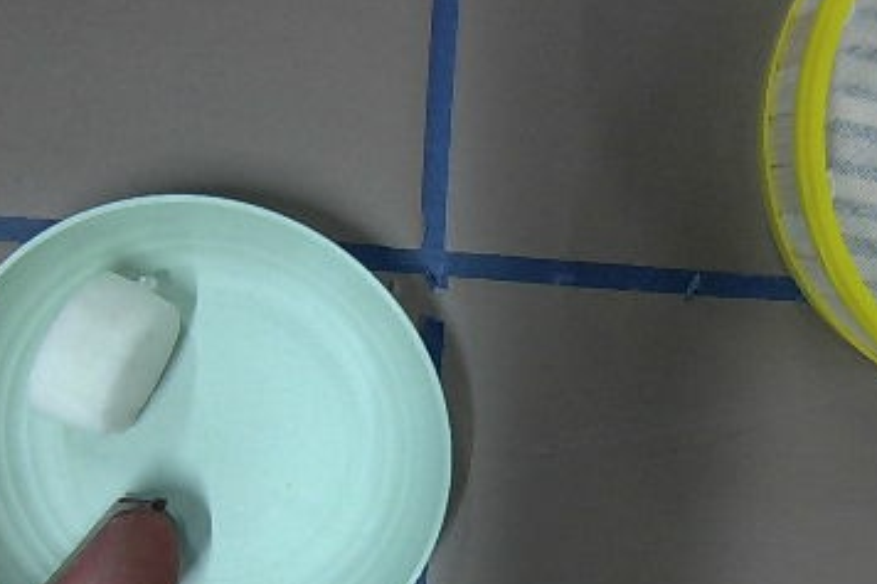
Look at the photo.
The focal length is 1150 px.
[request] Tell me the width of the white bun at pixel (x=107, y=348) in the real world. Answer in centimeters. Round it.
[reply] 4
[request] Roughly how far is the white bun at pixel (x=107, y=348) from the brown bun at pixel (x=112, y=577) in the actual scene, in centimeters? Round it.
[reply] 9
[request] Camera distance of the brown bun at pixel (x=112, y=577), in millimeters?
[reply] 439
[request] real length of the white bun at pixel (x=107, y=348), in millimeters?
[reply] 65
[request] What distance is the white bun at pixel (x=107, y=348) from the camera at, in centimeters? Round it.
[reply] 43
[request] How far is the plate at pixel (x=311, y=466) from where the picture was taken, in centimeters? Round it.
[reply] 47
